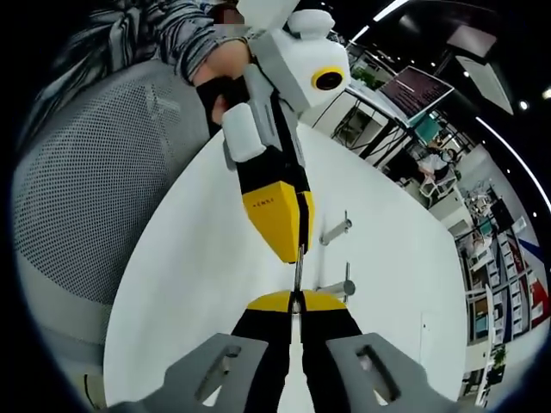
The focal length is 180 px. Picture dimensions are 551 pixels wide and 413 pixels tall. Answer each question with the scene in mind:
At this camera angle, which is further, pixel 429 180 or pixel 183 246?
pixel 429 180

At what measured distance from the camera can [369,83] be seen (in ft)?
7.508

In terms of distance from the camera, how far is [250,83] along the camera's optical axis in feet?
0.300

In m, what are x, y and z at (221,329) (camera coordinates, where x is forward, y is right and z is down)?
(0.160, -0.071, 0.131)

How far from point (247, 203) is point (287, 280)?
0.154 metres

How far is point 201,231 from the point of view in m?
0.211

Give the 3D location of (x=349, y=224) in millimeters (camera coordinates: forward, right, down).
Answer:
(238, 86, 20)

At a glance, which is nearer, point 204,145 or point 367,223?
point 204,145

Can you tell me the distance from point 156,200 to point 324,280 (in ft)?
0.910

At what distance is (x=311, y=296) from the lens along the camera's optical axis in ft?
0.329

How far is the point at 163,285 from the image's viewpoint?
0.511ft

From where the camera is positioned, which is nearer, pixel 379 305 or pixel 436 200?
pixel 379 305

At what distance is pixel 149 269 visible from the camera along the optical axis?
0.156 m

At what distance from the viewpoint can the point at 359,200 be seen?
393 mm

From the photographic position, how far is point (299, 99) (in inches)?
5.36

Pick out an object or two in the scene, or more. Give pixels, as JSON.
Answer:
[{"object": "loose cotter pin", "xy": [298, 267]}]

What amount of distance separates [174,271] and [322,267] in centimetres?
20.2
